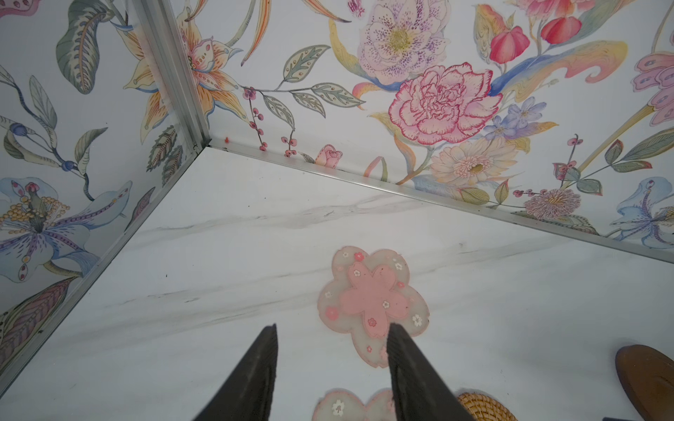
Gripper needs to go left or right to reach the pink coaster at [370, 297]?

right

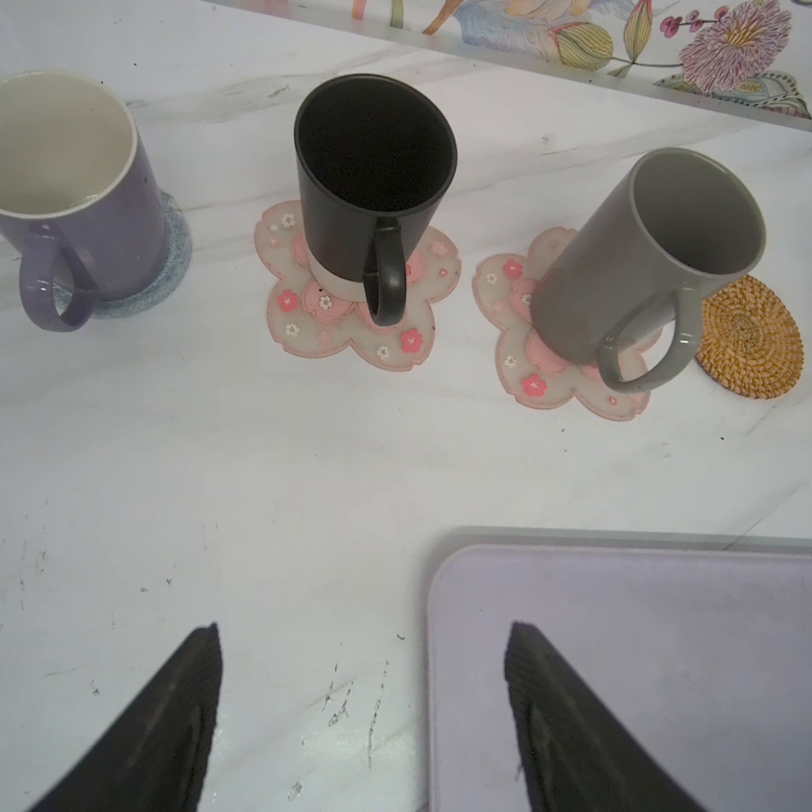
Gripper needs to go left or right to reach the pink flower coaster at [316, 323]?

left

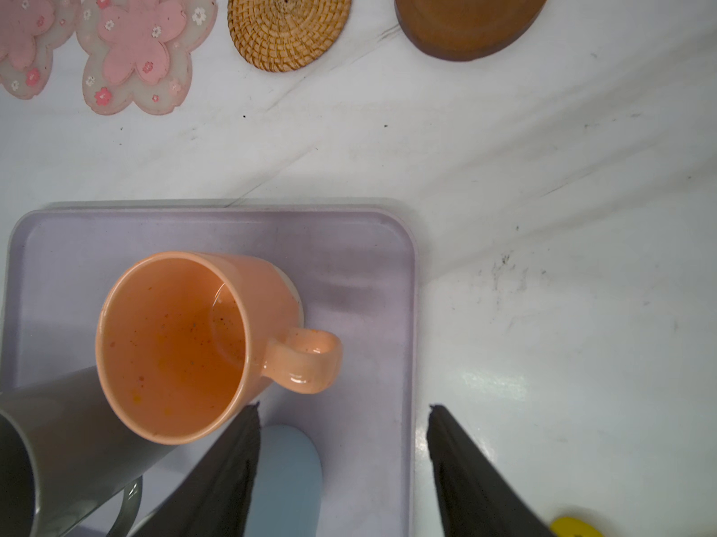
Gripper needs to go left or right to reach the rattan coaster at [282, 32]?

left

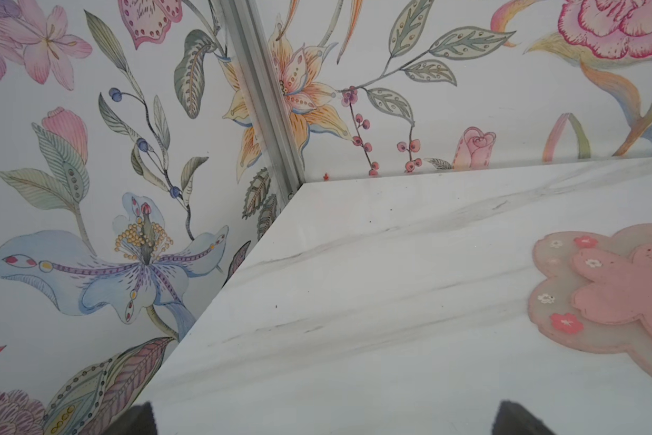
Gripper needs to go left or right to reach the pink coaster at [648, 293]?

right

